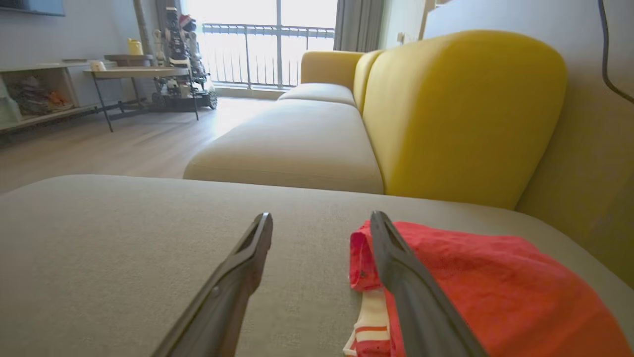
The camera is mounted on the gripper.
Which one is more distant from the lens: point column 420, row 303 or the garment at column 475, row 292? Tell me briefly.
It's the garment at column 475, row 292.

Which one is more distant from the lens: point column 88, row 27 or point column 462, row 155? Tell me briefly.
It's point column 88, row 27.

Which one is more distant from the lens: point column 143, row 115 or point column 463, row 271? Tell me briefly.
It's point column 143, row 115.

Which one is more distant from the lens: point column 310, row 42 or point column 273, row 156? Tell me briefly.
It's point column 310, row 42.

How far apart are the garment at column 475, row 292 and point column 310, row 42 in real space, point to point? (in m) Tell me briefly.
Best guess: 4.023 m.

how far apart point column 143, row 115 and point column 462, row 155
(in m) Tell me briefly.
The distance is about 2.945 m.

